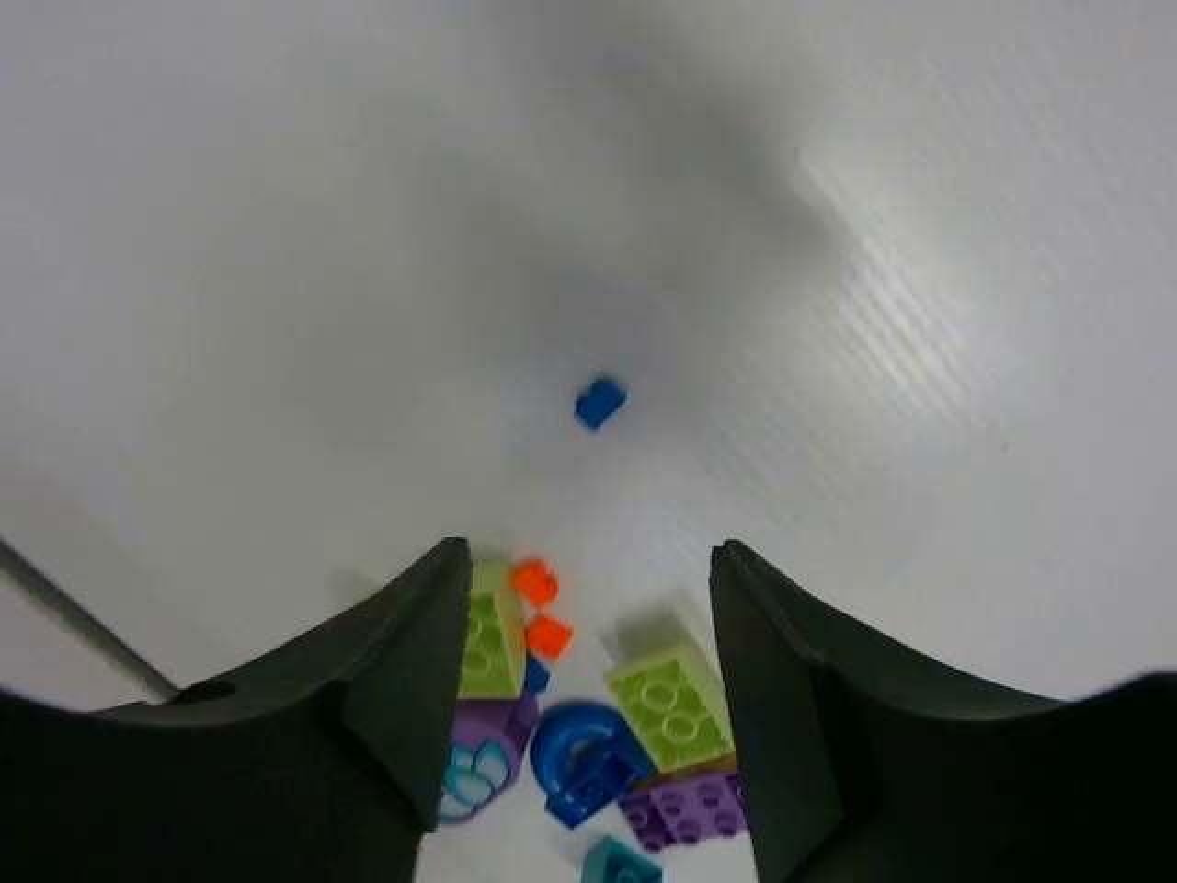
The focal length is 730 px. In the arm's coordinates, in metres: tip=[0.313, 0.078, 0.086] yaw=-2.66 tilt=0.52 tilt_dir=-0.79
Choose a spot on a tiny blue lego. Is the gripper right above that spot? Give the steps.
Tiny blue lego: pixel (602, 396)
Going straight down, the gripper lands at: (642, 404)
Gap right in the picture ≈ -0.013 m
Gap up in the picture ≈ 0.003 m
Picture right, in the arm's axes = (cos(yaw), sin(yaw)) = (cos(-2.66), sin(-2.66)) = (-0.886, -0.463)
Picture up, in the arm's axes = (-sin(yaw), cos(yaw)) = (0.463, -0.886)
Move = gap right × picture right + gap up × picture up = -0.013 × (-0.886, -0.463) + 0.003 × (0.463, -0.886) = (0.013, 0.003) m
New position = tip + move = (0.313, 0.078) + (0.013, 0.003) = (0.326, 0.081) m
Length of the move = √(0.013² + 0.003²) = 0.013 m
Lined up (within 0.02 m)? 0.013 < 0.02, so yes
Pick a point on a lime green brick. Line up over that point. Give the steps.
Lime green brick: pixel (668, 694)
Going straight down, the gripper lands at: (642, 404)
Gap right in the picture ≈ 0.012 m
Gap up in the picture ≈ -0.106 m
Picture right, in the arm's axes = (cos(yaw), sin(yaw)) = (cos(-2.66), sin(-2.66)) = (-0.886, -0.463)
Picture up, in the arm's axes = (-sin(yaw), cos(yaw)) = (0.463, -0.886)
Move = gap right × picture right + gap up × picture up = 0.012 × (-0.886, -0.463) + (-0.106) × (0.463, -0.886) = (-0.060, 0.088) m
New position = tip + move = (0.313, 0.078) + (-0.060, 0.088) = (0.253, 0.166) m
Length of the move = √((-0.060)² + 0.088²) = 0.107 m
Lined up before the move (within 0.02 m)? 0.107 ≥ 0.02, so no
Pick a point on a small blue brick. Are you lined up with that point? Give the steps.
Small blue brick: pixel (537, 676)
Going straight down, the gripper lands at: (642, 404)
Gap right in the picture ≈ -0.041 m
Gap up in the picture ≈ -0.114 m
Picture right, in the arm's axes = (cos(yaw), sin(yaw)) = (cos(-2.66), sin(-2.66)) = (-0.886, -0.463)
Picture up, in the arm's axes = (-sin(yaw), cos(yaw)) = (0.463, -0.886)
Move = gap right × picture right + gap up × picture up = -0.041 × (-0.886, -0.463) + (-0.114) × (0.463, -0.886) = (-0.016, 0.120) m
New position = tip + move = (0.313, 0.078) + (-0.016, 0.120) = (0.297, 0.198) m
Length of the move = √((-0.016)² + 0.120²) = 0.121 m
Lined up (within 0.02 m)? 0.121 ≥ 0.02, so no
